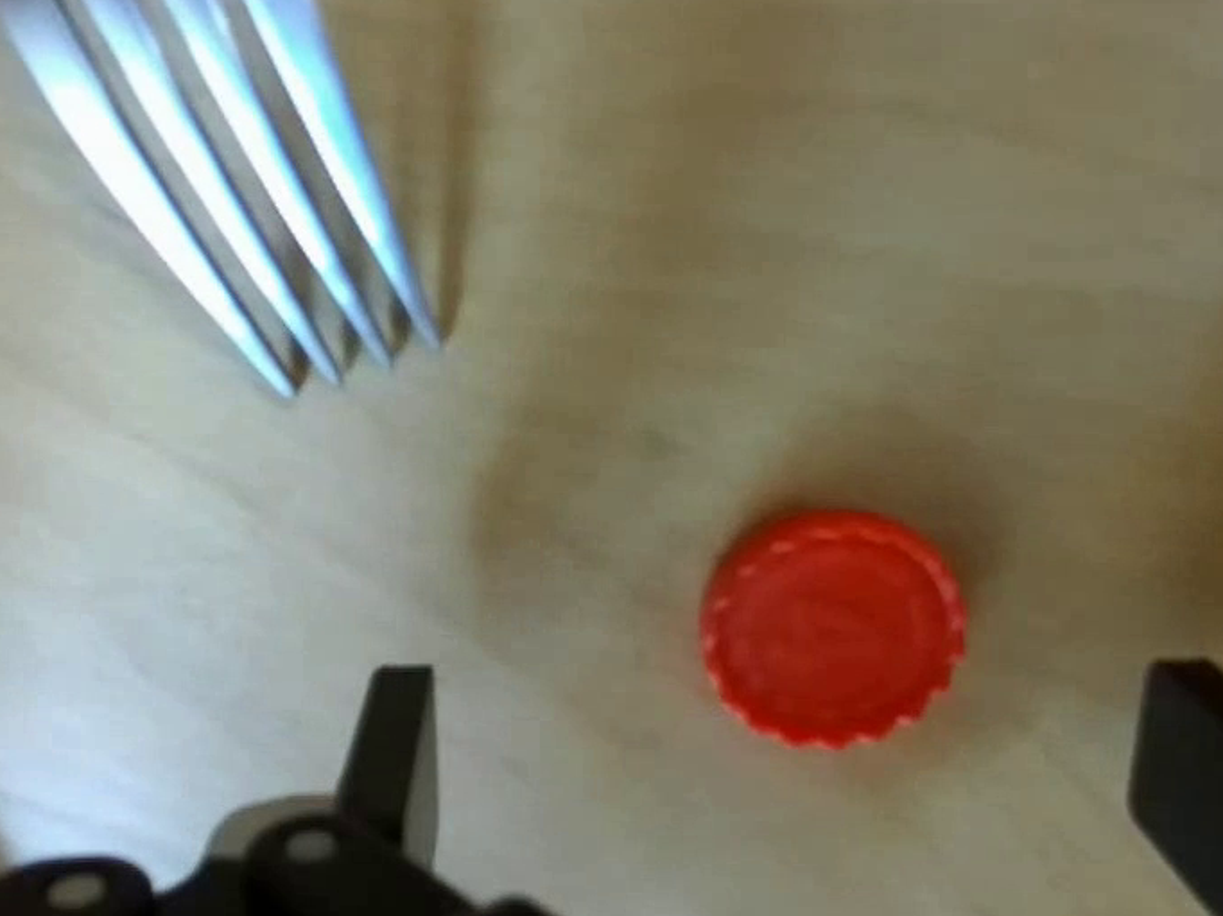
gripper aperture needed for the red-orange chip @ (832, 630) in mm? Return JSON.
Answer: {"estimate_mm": 33}
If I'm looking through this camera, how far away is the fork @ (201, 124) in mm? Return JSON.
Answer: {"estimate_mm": 132}
